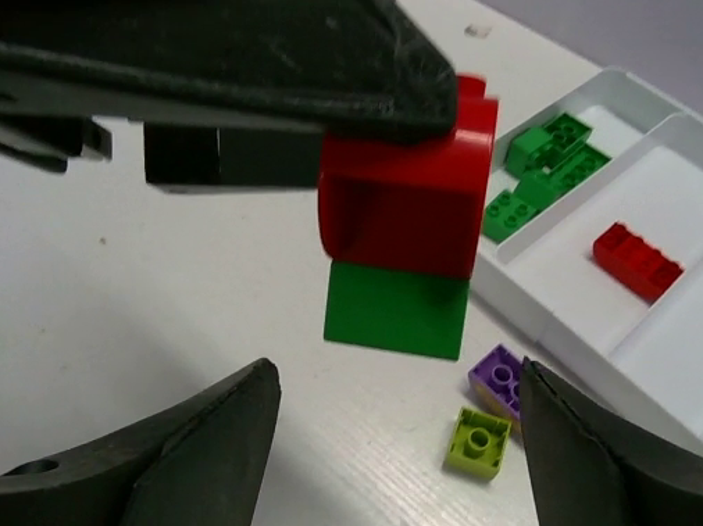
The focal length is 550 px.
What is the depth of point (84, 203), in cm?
41.8
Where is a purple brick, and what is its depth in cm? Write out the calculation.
Pixel: (495, 375)
Opposite edges: (493, 412), (495, 348)
Size in the image = sqrt((495 - 493)**2 + (412 - 348)**2) = 64 px
True size ~ 4.2 cm
Distance = focal length * true size / size in the image = 550 * 4.2 / 64 = 36.1 cm
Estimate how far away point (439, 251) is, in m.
0.114
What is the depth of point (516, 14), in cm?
61.0
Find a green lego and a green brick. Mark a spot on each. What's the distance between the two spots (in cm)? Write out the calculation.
Green lego: pixel (480, 437), depth ~ 32.9 cm
Green brick: pixel (507, 214), depth ~ 42.2 cm
Gap in the image plane ~ 15.5 cm
Depth gap = 42.2 - 32.9 = 9.3 cm
Straight-line distance = sqrt(gap in the image plane**2 + depth gap**2) = sqrt(15.5**2 + 9.3**2) = 18.1 cm
